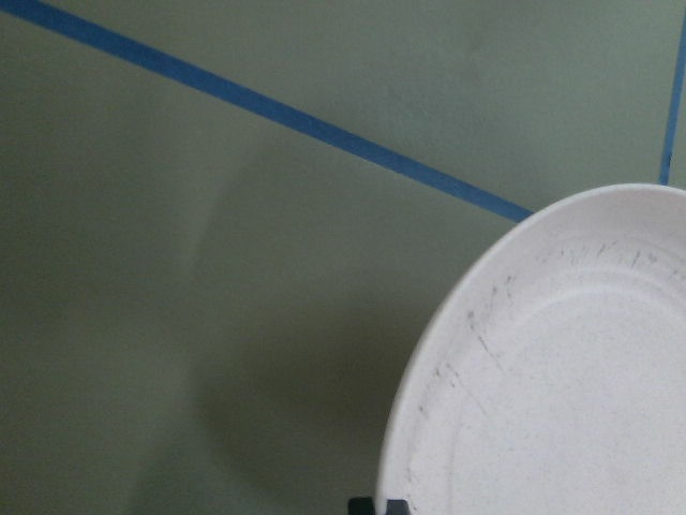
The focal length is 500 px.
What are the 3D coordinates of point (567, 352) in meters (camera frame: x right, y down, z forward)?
(0.091, 0.038, 0.204)

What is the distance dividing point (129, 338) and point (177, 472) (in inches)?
2.47

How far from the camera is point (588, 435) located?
0.667 feet

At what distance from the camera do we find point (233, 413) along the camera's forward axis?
0.229 meters

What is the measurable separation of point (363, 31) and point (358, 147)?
0.200 feet

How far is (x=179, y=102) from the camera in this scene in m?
0.223

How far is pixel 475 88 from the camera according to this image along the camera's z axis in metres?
0.288

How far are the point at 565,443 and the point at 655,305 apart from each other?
0.250 ft

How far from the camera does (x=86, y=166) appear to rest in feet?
0.683

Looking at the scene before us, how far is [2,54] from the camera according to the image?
197 millimetres

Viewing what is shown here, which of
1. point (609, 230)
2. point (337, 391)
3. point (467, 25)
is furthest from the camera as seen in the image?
point (467, 25)

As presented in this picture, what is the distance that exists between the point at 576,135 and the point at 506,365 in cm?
19.4

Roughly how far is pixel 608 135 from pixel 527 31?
8.9 cm

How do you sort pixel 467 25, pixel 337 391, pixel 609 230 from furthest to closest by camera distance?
pixel 467 25, pixel 337 391, pixel 609 230

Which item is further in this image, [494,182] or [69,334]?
[494,182]

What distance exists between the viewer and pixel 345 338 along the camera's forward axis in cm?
25.2

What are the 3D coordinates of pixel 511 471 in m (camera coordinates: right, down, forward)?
(0.064, 0.080, 0.189)

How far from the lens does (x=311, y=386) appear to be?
0.244 m

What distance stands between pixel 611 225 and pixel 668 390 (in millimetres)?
83

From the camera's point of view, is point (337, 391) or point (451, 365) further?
point (337, 391)

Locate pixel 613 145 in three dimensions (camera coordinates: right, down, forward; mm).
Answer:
(180, -77, 332)

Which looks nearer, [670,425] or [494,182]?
[670,425]

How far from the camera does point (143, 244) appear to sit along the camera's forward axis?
216mm
